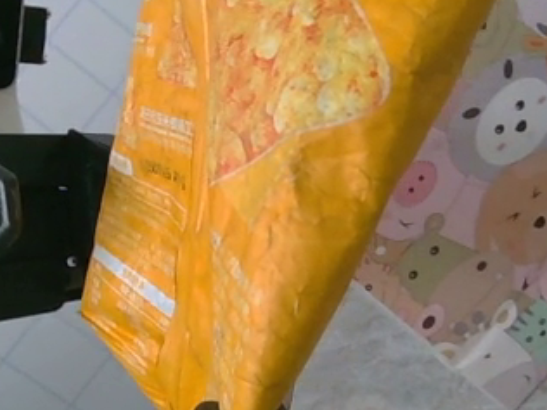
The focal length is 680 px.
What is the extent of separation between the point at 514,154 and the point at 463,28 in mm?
324

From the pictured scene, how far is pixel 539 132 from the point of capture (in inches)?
14.75

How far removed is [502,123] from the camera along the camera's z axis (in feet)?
1.21

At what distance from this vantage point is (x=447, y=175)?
36.8 centimetres

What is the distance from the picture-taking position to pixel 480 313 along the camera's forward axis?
1.303 ft

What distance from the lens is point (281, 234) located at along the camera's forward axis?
77mm

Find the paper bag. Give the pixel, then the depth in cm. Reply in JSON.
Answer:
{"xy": [530, 206], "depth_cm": 38.5}

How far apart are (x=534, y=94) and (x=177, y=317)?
285mm

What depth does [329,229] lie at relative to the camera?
75mm

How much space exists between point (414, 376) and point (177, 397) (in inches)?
15.75

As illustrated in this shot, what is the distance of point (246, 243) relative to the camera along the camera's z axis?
3.28 inches

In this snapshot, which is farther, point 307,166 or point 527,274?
point 527,274

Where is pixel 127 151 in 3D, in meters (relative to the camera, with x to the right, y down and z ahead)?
(-0.037, -0.014, 0.171)

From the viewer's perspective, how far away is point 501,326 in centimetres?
40.3

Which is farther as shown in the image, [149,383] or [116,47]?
[116,47]

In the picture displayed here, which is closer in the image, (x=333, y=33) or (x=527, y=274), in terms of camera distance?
(x=333, y=33)

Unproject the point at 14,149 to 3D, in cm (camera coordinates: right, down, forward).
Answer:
(-9.5, -2.0, 24.2)
